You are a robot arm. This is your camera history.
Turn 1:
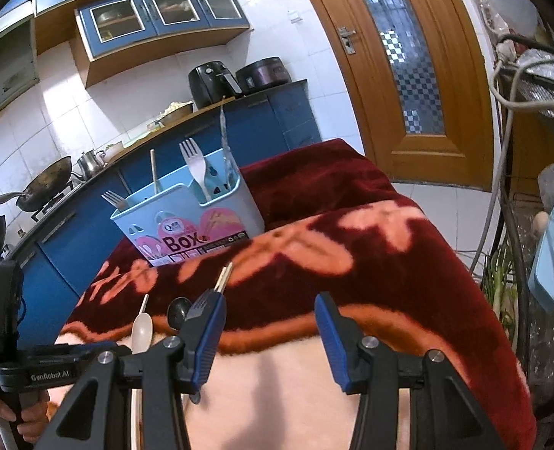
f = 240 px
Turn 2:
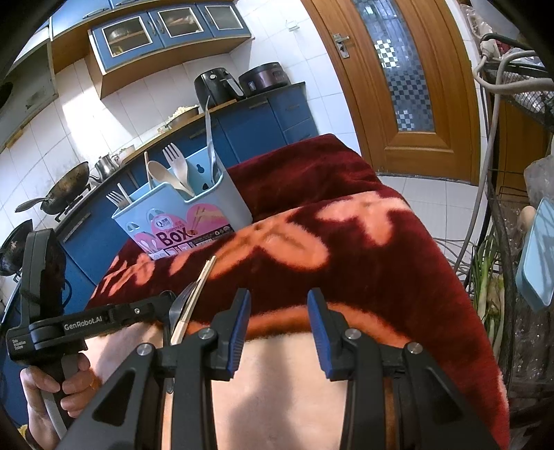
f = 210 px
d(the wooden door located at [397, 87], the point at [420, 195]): 0.676 metres
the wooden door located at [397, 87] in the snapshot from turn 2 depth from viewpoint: 0.850 metres
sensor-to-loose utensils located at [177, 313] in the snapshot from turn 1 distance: 0.198 metres
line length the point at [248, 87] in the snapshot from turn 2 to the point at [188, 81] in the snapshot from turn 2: 0.445 metres
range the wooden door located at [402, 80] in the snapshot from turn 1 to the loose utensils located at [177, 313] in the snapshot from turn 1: 1.437 metres
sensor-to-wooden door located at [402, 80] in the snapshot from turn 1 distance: 0.987 metres
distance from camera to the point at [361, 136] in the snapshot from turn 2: 1.240 metres
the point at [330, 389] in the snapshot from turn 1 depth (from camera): 0.111 metres
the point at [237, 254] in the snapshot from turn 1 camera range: 0.264 metres
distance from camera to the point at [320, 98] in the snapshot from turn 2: 1.206 metres
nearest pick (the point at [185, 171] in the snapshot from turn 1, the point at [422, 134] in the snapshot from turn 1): The point at [185, 171] in the snapshot from turn 1
